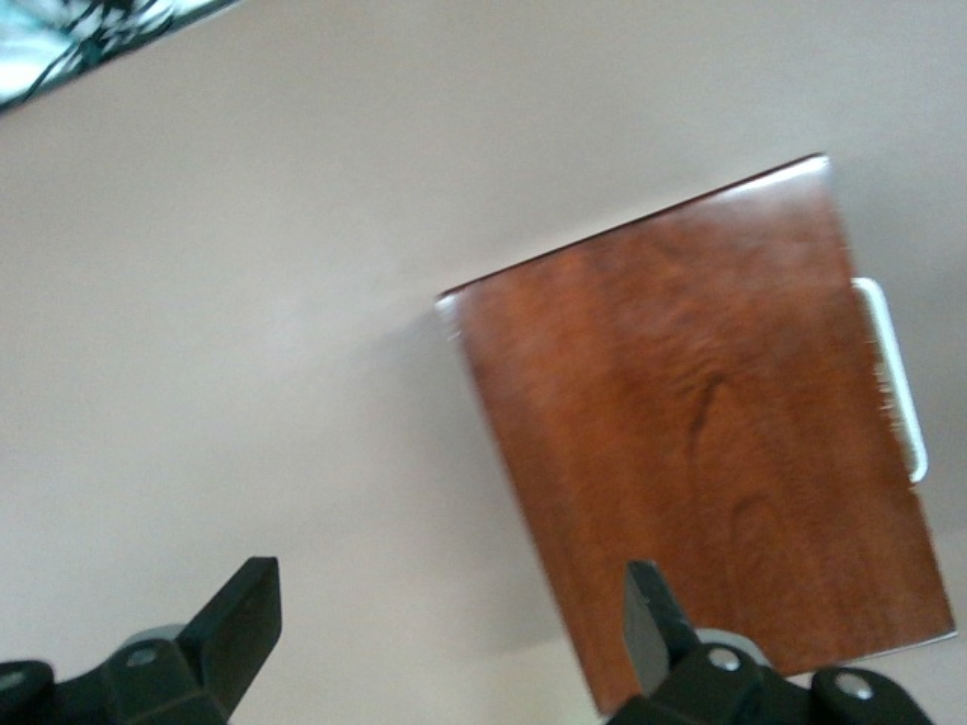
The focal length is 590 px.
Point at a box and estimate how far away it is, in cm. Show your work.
Position in the image: (695, 453)
Endpoints: (629, 226), (794, 674)
Size in the image = √((794 − 629)² + (674 − 226)²) = 477 px
True size ≈ 33.7 cm
Distance = focal length × true size / size in the image = 590 × 33.7 / 477 = 41.7 cm
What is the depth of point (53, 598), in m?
0.739
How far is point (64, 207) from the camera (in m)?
0.646
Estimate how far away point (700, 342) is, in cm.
38.3
